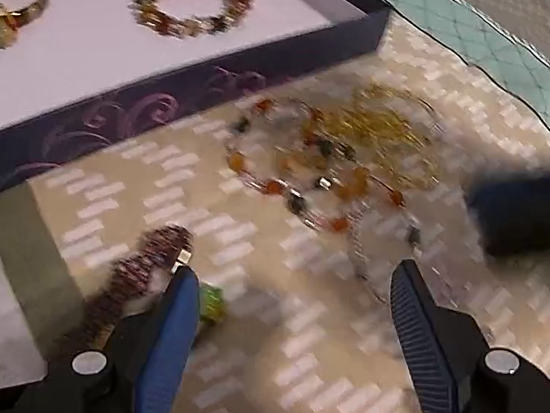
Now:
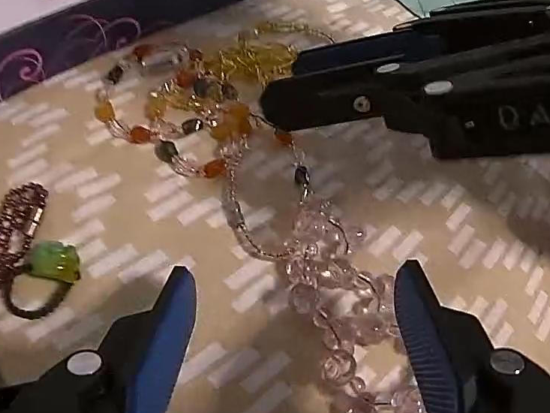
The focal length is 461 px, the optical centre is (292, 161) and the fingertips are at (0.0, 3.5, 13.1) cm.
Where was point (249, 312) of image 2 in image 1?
[373, 353]
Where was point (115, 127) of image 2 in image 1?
[248, 178]
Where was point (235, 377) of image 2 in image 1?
[360, 408]
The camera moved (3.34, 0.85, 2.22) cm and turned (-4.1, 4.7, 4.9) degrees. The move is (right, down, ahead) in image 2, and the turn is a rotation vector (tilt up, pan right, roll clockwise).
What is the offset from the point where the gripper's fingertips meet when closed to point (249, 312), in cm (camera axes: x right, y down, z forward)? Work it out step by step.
Match in image 1: (373, 353)
Lens distortion: too large to triangulate
Depth by eye ~ 13.2 cm
Right of the camera ~ -1.3 cm
Down from the camera ~ 4.5 cm
Offset = (right, down, depth) - fingertips = (-1.3, 4.5, 13.2) - (0.0, 3.5, 13.1) = (-1.3, 1.0, 0.1) cm
If I closed now, would that point be between the fingertips? maybe
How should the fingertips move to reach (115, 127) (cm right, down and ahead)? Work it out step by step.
Match in image 1: (248, 178)
Lens distortion: too large to triangulate
Depth by eye ~ 16.6 cm
Right of the camera ~ -6.7 cm
Down from the camera ~ -1.3 cm
Offset = (right, down, depth) - fingertips = (-6.7, -1.3, 16.6) - (0.0, 3.5, 13.1) = (-6.7, -4.8, 3.5) cm
If I closed now, would that point be between the fingertips? no
